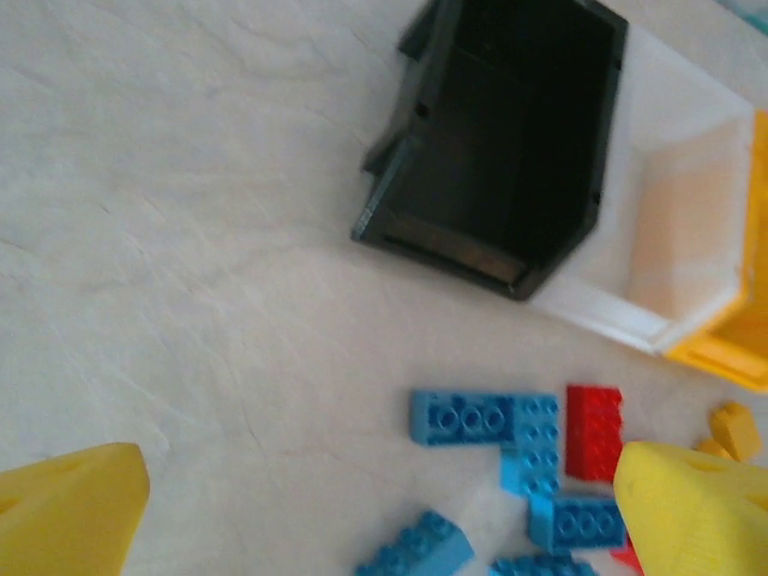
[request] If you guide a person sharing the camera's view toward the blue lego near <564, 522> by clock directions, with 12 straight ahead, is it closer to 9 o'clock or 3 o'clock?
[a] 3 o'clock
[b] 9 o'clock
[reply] a
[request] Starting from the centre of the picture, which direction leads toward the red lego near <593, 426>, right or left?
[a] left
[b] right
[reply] b
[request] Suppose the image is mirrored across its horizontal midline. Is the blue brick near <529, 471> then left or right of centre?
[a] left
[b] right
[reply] b
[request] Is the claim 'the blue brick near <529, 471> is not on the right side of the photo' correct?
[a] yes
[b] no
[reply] b
